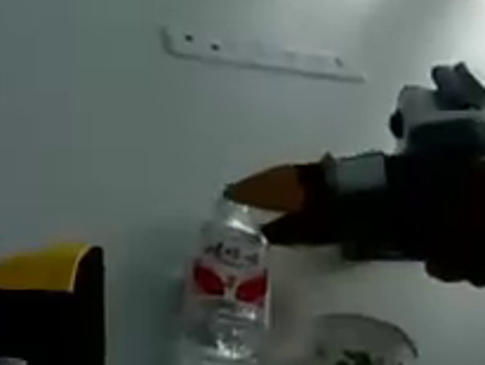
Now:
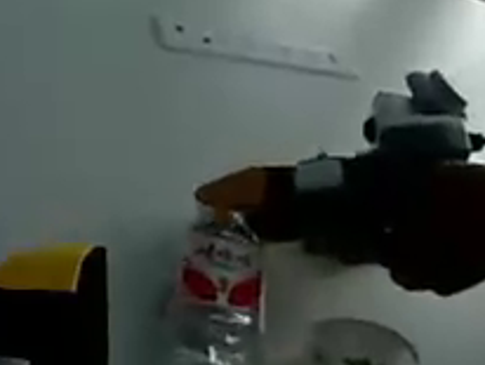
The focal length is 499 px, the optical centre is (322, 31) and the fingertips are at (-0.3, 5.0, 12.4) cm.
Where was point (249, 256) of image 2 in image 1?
[257, 254]
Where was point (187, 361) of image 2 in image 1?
[195, 354]
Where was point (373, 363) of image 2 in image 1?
[371, 356]
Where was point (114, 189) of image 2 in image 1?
[127, 197]
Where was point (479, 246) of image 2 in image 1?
out of view
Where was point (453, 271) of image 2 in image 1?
out of view
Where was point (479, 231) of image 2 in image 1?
out of view
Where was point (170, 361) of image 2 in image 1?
[179, 354]
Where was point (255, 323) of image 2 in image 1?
[260, 318]
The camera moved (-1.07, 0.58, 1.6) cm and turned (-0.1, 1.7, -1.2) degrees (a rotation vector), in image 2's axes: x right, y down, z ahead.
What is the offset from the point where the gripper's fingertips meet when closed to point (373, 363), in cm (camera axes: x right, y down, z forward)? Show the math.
Same point in image 1: (371, 356)
Lens distortion: significant, but it mostly cancels in the depth
Corrected for the turn = (371, 356) rotated by (0.1, -1.7, 1.2) degrees = (349, 355)
Disparity in x = 349 − 373 = -24 px
Pixels from centre = 349 − 322 = 27 px
Depth = (focal length × move right − pixels from centre × move ahead) / disparity = (499 × (-1.07) − 27 × 1.6) / (-24) = (-533.93 − 43.2) / (-24) = -577.13 / (-24) = 24.0 cm
Right of the camera ≈ 2.9 cm
Down from the camera ≈ 19.2 cm
From the fingertips = (right, down, depth) − fingertips = (2.9, 19.2, 24.0) − (-0.3, 5.0, 12.4) = (3.2, 14.2, 11.6) cm
Is that point where the fingertips would close? no
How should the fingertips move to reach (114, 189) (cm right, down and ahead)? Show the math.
Same point in image 1: (127, 197)
Lens distortion: too large to triangulate
Depth ≈ 32.2 cm
Right of the camera ≈ -14.9 cm
Down from the camera ≈ 11.3 cm
From the fingertips = (right, down, depth) − fingertips = (-14.9, 11.3, 32.2) − (-0.3, 5.0, 12.4) = (-14.6, 6.3, 19.8) cm
Is that point where the fingertips would close? no
